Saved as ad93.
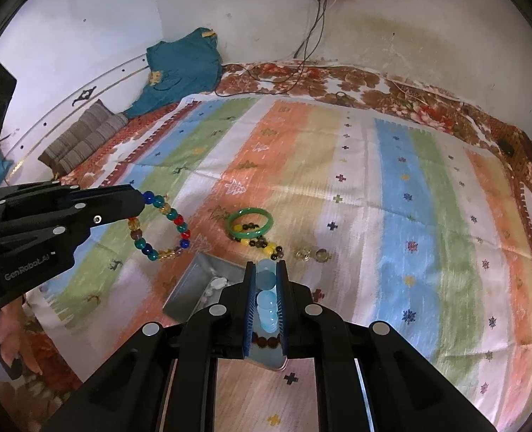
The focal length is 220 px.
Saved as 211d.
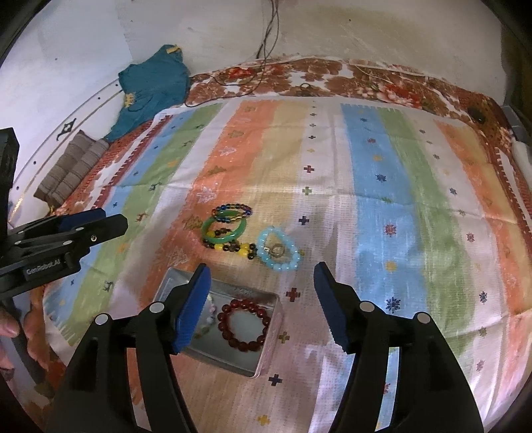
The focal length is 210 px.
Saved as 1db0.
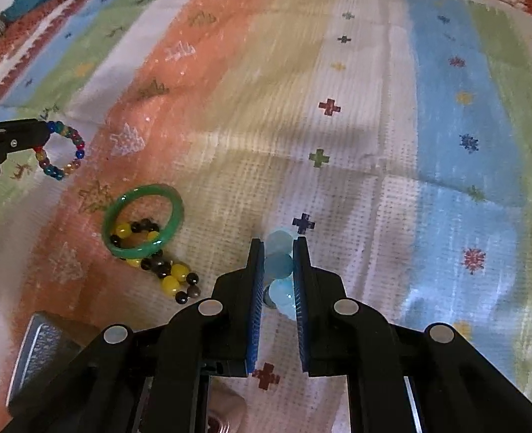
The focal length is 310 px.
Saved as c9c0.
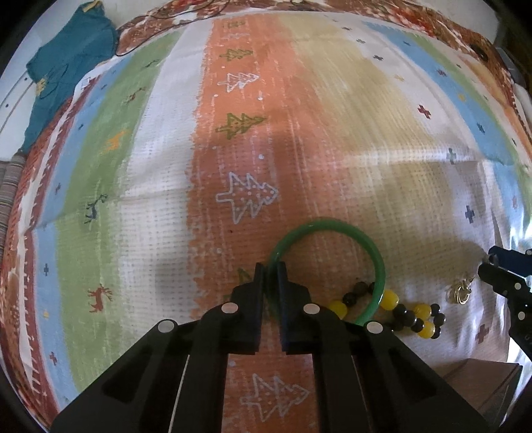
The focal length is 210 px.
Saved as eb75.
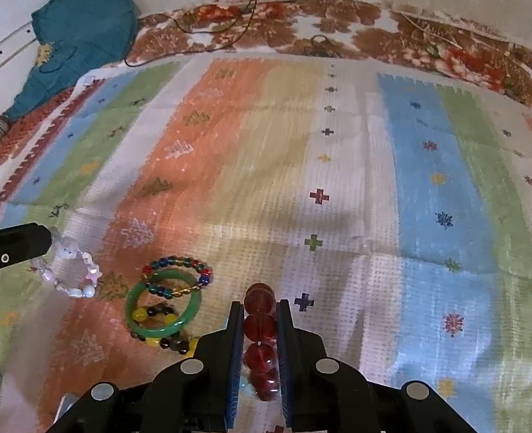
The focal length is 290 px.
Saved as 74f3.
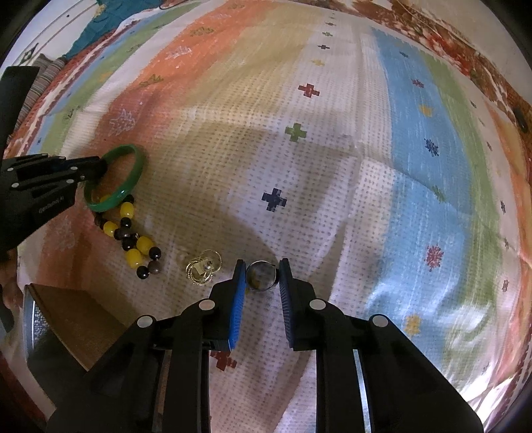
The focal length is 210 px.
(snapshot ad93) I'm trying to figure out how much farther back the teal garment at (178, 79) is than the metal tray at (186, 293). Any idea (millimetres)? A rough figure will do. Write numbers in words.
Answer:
Five hundred ten millimetres
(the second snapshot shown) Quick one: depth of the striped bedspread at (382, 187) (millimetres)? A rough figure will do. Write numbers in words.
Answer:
Three hundred twenty-six millimetres
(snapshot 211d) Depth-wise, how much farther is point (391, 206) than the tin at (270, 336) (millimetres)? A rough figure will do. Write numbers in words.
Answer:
One hundred eighteen millimetres
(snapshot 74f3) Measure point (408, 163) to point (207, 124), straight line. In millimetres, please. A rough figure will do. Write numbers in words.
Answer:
One hundred seventy-nine millimetres
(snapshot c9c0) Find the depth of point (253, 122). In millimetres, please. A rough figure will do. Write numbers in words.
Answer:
One hundred fifty-four millimetres
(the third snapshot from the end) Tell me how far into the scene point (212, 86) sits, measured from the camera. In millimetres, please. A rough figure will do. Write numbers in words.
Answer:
One hundred seventy-four millimetres
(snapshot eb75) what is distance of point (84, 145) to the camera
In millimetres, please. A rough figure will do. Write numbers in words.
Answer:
Four hundred sixteen millimetres
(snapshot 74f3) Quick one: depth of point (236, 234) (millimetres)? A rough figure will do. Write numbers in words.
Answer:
One hundred thirty-two millimetres
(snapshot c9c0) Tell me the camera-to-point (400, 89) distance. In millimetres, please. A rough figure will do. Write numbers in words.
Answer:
One hundred sixty millimetres
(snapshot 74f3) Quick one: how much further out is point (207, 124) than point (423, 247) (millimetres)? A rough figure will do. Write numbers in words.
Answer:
Twenty-eight millimetres
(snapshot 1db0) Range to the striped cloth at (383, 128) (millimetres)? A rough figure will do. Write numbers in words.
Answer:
Two hundred fifty-one millimetres
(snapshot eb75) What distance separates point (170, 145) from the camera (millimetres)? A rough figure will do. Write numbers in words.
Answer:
Three hundred seventy-nine millimetres
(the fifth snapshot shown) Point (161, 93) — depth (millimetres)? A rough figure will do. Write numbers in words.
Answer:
Four hundred seventy millimetres
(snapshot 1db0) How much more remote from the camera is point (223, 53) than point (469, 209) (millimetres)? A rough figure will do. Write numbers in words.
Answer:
Ninety-six millimetres
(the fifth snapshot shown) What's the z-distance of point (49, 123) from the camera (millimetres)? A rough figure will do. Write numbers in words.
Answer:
Five hundred fifteen millimetres
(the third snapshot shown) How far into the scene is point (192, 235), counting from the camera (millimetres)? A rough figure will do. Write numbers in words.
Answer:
Two hundred thirty-six millimetres
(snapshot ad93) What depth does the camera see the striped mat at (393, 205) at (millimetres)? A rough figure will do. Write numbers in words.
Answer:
Three hundred forty-four millimetres
